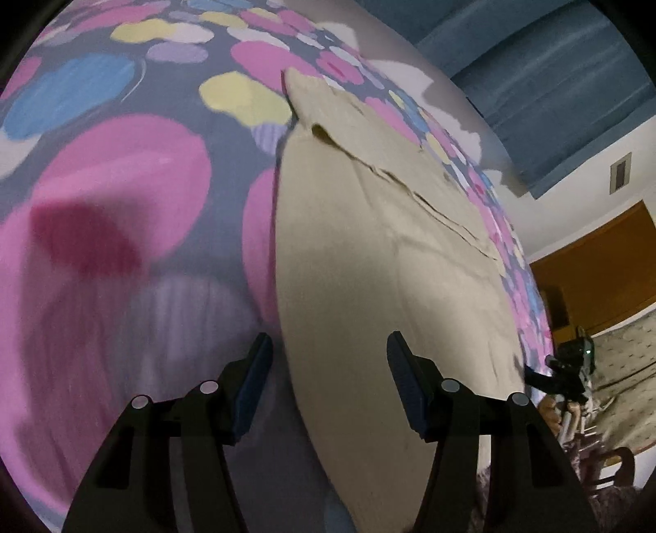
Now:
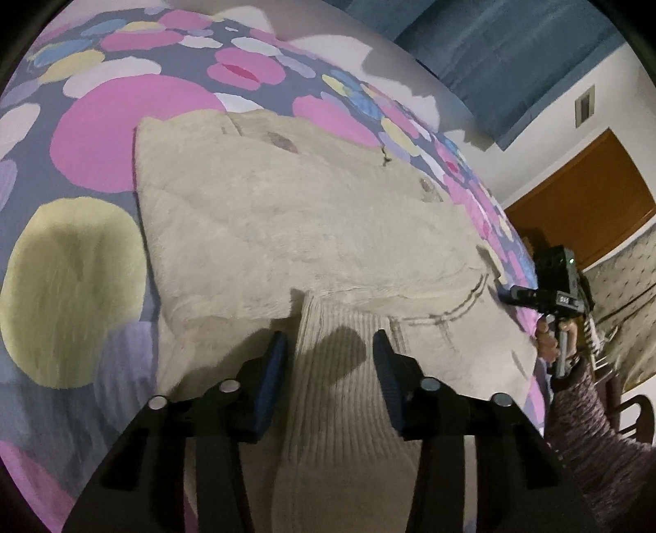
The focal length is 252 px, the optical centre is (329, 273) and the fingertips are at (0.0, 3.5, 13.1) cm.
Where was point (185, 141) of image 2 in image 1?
[310, 87]
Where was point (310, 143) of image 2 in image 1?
[372, 117]
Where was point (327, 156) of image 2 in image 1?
[382, 127]
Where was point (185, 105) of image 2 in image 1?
[307, 72]
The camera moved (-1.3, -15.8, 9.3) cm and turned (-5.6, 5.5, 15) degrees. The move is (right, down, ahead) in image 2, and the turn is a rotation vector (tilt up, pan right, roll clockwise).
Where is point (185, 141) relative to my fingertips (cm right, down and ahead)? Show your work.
Match in image 1: (310, 87)
Lens distortion: too large to triangulate
Depth by eye ≈ 14.0 cm
Right of the camera ≈ -10.3 cm
Down from the camera ≈ -9.4 cm
From the fingertips = (right, down, depth) - fingertips = (-10.3, -9.4, 14.0) - (0.0, 3.5, 13.1) = (-10.3, -12.9, 0.9) cm
Between the fingers? no
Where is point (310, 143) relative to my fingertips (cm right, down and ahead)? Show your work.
Match in image 1: (372, 117)
Lens distortion: too large to triangulate
Depth by eye ≈ 23.2 cm
Right of the camera ≈ -1.9 cm
Down from the camera ≈ -13.2 cm
From the fingertips = (right, down, depth) - fingertips = (-1.9, -13.2, 23.2) - (0.0, 3.5, 13.1) = (-1.9, -16.7, 10.1) cm
Between the fingers? no
